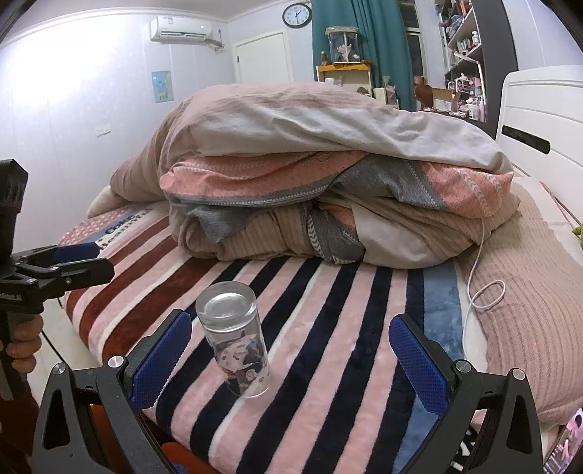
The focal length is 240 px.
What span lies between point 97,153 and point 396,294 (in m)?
2.53

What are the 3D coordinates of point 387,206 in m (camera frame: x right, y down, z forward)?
(0.168, -0.055, 0.387)

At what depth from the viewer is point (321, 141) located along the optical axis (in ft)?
1.20

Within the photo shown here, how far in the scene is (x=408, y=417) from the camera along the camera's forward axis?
0.597ft

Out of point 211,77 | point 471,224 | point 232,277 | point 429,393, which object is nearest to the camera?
point 429,393

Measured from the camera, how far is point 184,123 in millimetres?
466

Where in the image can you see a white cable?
(480,291)

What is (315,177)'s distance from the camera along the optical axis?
1.343ft

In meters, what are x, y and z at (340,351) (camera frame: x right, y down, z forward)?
(0.065, 0.150, 0.281)

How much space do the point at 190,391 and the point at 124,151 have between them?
2.51m

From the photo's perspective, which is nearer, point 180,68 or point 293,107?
point 293,107

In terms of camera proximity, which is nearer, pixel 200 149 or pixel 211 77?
pixel 200 149

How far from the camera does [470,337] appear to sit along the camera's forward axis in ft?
0.81

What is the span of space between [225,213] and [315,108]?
25.1cm

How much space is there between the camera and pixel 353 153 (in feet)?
1.22

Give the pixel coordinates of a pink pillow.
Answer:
(529,291)

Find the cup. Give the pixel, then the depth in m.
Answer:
(235, 343), 0.193 m

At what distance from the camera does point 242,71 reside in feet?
9.67

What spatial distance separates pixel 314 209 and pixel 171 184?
304mm

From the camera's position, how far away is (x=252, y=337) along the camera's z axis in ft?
0.66
